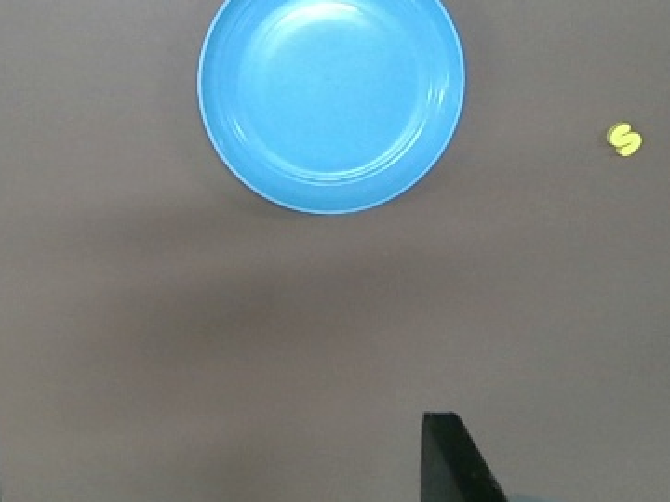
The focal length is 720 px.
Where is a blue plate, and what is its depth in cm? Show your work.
Pixel: (332, 80)
Endpoints: (196, 80), (466, 80)
Apparent size = 466 - 196 = 270 px
Actual size ~ 19.9 cm
Distance = focal length * actual size / apparent size = 720 * 19.9 / 270 = 53.1 cm
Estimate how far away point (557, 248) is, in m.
0.579
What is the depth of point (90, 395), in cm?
60.2
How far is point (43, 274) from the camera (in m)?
0.585
